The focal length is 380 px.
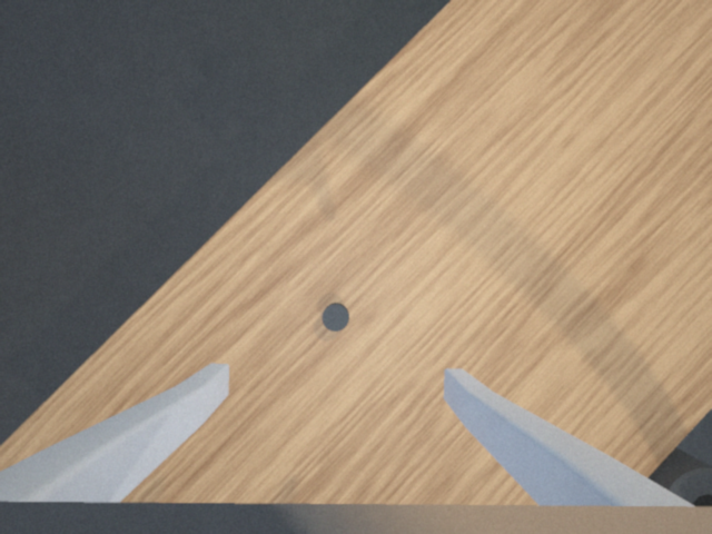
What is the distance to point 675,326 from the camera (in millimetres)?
407

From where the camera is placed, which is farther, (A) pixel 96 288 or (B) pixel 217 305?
(A) pixel 96 288

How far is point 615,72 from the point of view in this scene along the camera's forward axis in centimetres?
41.4

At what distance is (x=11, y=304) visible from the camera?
1.038 m

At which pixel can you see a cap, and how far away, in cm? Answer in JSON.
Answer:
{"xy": [335, 317], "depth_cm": 37.3}

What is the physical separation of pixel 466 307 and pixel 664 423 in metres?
0.245

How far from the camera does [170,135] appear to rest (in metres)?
1.062

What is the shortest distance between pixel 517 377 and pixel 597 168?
242 mm

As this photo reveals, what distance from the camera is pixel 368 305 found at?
39.9 centimetres

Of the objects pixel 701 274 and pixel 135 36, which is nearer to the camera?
pixel 701 274

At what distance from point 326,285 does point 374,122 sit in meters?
0.181

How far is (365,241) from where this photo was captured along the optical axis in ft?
1.317

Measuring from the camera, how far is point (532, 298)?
40.4 centimetres

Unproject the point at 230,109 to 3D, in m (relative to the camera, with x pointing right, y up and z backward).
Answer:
(-0.353, 0.444, -1.068)

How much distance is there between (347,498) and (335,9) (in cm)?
119.9

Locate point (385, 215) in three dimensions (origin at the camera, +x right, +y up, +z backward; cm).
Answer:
(3.1, 5.5, -40.3)

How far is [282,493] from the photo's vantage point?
1.284 ft
